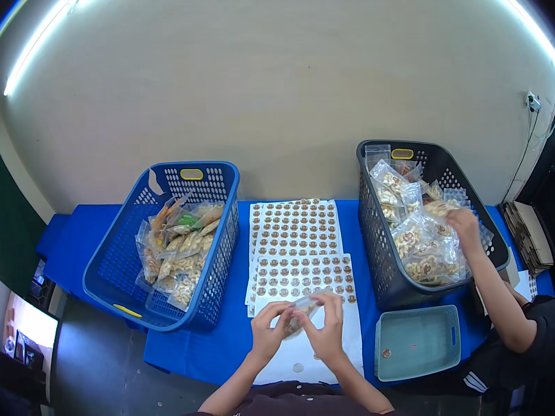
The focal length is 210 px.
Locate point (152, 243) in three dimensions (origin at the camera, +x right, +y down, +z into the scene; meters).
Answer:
(-0.495, 0.141, 0.729)

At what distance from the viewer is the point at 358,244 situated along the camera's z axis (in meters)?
0.80

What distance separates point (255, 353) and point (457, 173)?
87.6cm

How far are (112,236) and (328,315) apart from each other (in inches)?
27.31

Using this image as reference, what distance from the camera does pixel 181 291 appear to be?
26.43 inches

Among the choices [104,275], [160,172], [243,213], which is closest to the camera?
[104,275]

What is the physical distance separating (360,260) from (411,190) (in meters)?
0.33

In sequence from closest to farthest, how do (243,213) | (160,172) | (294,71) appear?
(294,71) → (160,172) → (243,213)

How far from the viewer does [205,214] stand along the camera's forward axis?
2.562 feet

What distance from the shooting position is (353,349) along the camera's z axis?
20.74 inches

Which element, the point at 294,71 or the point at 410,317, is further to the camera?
the point at 294,71

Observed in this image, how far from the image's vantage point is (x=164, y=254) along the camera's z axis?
740 millimetres

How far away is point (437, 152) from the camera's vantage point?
2.177ft

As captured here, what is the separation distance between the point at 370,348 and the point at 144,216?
95.8cm

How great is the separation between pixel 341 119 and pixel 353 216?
41.8 centimetres

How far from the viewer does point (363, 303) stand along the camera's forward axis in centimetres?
63.7

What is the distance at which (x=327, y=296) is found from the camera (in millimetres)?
344

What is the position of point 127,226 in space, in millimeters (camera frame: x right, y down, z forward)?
(-544, 65, 630)

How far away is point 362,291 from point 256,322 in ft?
1.61

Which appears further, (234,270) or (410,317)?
(234,270)

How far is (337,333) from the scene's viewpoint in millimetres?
302

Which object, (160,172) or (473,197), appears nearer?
(473,197)

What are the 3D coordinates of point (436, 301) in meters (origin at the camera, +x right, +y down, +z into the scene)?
(0.566, 0.328, 0.544)
